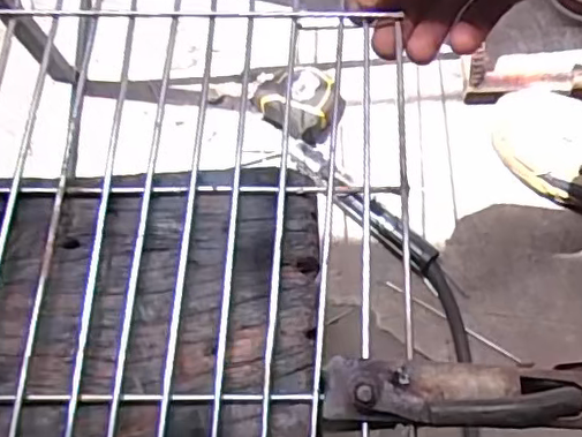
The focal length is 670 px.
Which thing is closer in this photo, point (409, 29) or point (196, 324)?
point (196, 324)

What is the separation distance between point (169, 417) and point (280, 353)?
0.166 feet

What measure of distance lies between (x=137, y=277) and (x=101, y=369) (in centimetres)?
4.1

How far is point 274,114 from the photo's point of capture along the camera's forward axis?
760mm

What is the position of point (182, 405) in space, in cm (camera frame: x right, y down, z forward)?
(-4.3, 7.6, 27.8)

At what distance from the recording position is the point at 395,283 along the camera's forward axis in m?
0.687

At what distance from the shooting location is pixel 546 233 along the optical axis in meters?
0.687

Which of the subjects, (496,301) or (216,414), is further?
(496,301)

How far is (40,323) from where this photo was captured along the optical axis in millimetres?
300

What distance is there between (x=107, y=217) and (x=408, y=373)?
155 mm

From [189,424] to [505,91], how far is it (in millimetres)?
574

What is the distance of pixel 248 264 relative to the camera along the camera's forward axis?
0.301 m

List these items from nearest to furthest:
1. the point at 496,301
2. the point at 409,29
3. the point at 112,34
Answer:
the point at 409,29, the point at 496,301, the point at 112,34

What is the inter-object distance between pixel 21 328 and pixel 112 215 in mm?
61

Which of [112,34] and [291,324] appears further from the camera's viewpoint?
[112,34]

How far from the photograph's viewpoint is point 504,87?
72.2 cm

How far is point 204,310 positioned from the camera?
29.5cm

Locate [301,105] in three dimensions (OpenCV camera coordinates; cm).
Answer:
(1.3, -12.4, 73.0)

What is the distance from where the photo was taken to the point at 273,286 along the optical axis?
295 millimetres

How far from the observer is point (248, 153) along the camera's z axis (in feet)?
2.548

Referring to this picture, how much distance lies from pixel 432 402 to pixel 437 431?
0.413 metres

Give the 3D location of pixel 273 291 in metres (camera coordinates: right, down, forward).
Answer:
(-0.007, 0.032, 0.294)

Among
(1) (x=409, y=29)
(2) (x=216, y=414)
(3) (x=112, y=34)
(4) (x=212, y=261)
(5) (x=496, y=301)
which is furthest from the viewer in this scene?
(3) (x=112, y=34)
